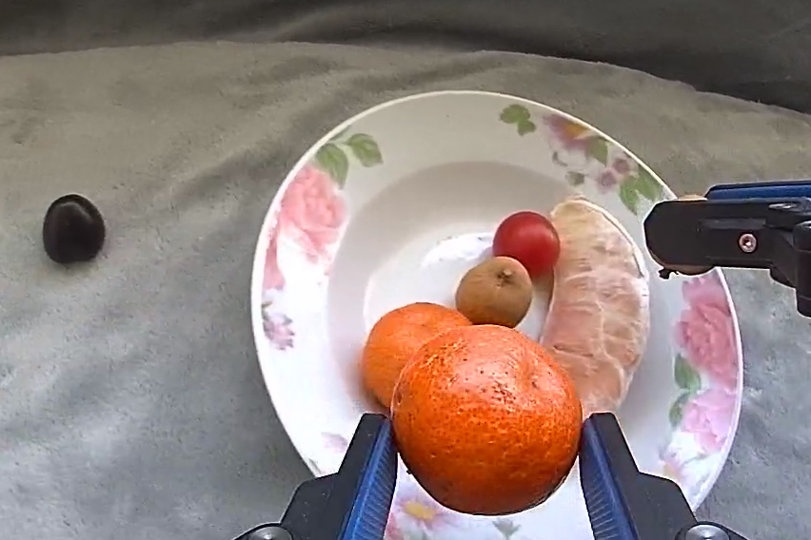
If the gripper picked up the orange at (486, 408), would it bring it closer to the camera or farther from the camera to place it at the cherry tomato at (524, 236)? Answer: farther
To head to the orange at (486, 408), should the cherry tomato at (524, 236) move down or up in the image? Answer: down
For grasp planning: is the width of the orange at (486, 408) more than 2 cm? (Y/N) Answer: Y
